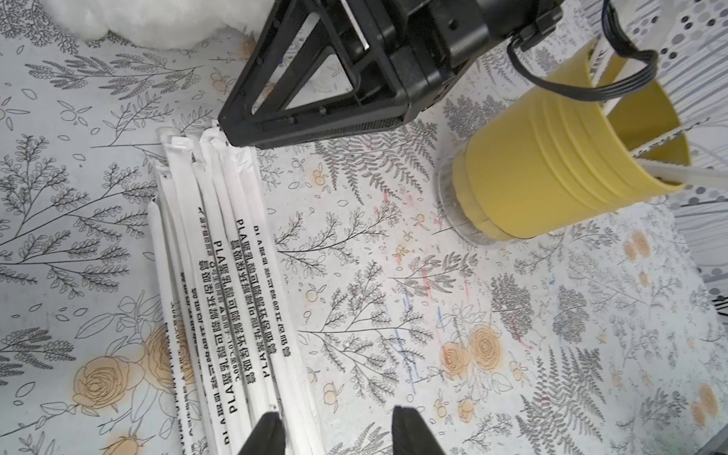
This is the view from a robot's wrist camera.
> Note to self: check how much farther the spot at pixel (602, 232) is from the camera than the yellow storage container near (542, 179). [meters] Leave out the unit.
0.223
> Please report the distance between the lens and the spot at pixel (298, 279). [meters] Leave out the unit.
0.256
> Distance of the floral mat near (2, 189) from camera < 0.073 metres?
no
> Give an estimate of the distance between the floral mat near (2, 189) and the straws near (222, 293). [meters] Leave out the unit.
0.139
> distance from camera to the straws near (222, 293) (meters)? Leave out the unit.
0.219
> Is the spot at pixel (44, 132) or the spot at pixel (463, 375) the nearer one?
spot at pixel (44, 132)
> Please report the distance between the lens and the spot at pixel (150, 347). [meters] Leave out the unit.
0.197
